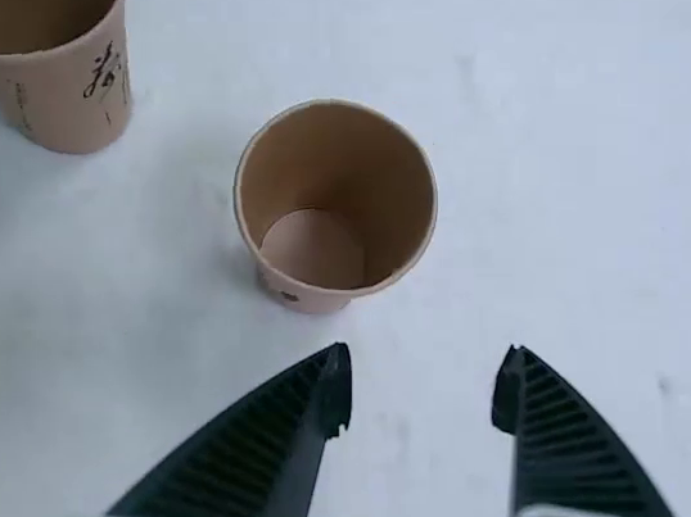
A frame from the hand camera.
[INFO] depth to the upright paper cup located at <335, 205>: 27.7 centimetres
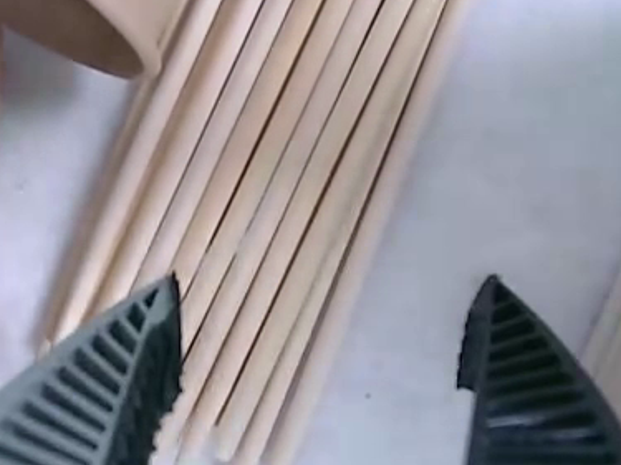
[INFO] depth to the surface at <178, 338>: 12.5 centimetres
